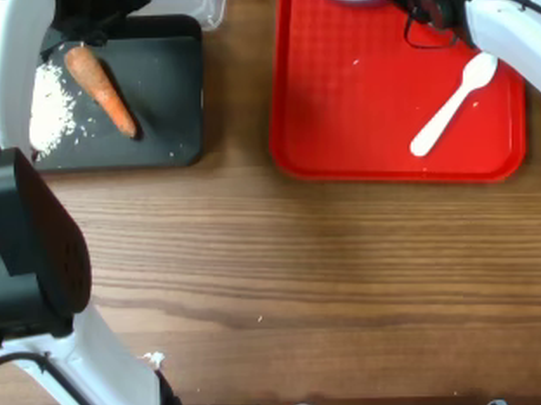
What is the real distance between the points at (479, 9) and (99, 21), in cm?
36.3
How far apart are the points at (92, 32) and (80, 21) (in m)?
0.032
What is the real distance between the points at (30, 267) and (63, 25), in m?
0.329
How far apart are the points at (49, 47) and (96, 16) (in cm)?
5.2
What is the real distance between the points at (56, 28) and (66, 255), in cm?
33.2
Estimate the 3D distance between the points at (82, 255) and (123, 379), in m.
0.159
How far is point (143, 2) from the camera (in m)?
0.786
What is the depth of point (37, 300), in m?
0.483
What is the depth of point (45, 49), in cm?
75.1
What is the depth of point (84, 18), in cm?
74.0
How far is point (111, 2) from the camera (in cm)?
76.2
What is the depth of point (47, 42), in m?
0.751
